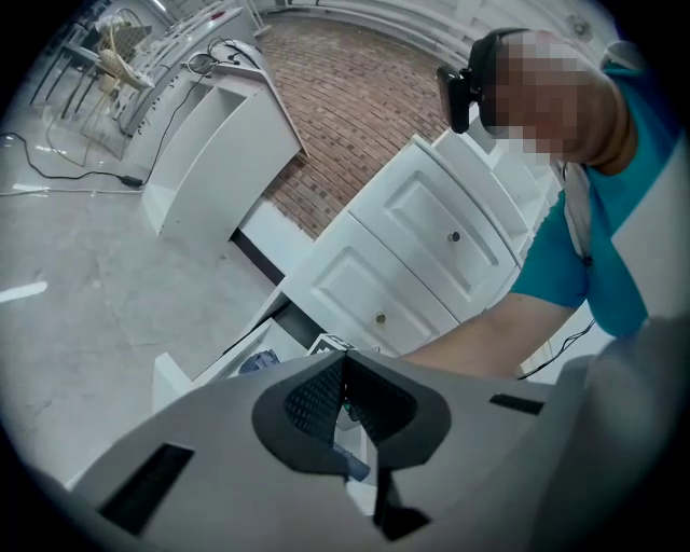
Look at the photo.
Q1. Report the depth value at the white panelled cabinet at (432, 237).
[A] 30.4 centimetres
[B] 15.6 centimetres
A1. [A] 30.4 centimetres

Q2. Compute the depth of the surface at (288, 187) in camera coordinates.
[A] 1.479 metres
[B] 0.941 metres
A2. [B] 0.941 metres

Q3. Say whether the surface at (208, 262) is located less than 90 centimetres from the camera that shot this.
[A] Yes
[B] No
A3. [A] Yes

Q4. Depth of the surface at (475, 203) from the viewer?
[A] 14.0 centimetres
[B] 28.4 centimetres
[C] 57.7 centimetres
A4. [B] 28.4 centimetres

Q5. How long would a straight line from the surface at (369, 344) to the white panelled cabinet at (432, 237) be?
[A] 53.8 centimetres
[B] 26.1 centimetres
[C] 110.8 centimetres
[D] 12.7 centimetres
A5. [B] 26.1 centimetres

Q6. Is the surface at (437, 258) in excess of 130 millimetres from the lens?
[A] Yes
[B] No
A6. [A] Yes

